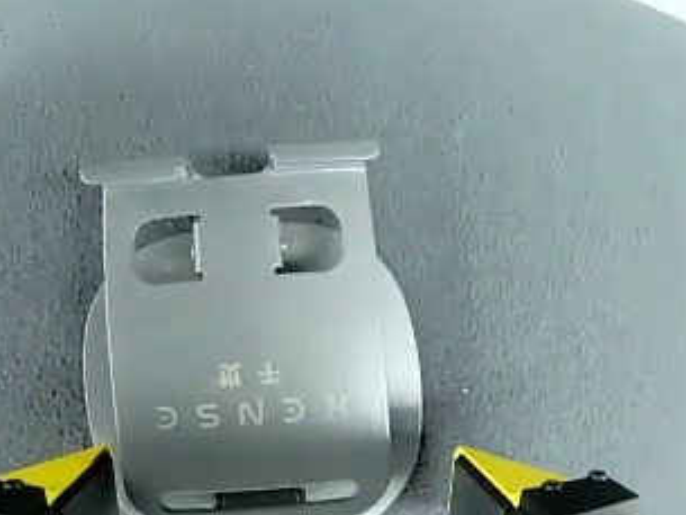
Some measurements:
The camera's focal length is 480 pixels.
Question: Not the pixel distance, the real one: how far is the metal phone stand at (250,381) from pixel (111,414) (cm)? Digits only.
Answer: 4.1

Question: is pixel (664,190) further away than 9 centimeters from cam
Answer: yes

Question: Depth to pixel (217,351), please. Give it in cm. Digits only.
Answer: 9.3

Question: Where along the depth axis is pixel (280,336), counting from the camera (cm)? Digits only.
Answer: 9.6

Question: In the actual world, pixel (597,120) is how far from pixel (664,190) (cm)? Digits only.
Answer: 3.6

